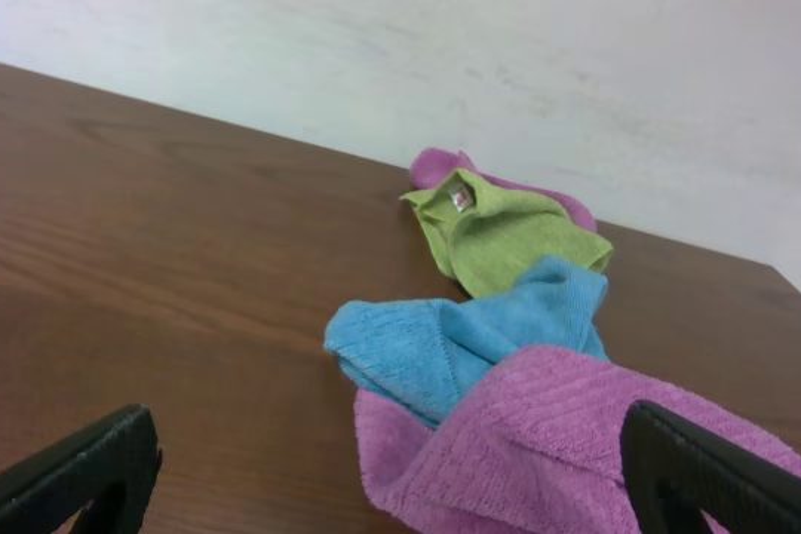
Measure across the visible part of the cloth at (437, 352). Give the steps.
Physical size ≈ 17.8 cm
Edge pixels: (346, 373), (592, 318)
Size in the image = √((592 − 346)² + (373 − 318)²) = 252 px
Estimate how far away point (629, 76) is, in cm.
54.6
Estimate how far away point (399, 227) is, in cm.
49.6
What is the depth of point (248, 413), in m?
0.280
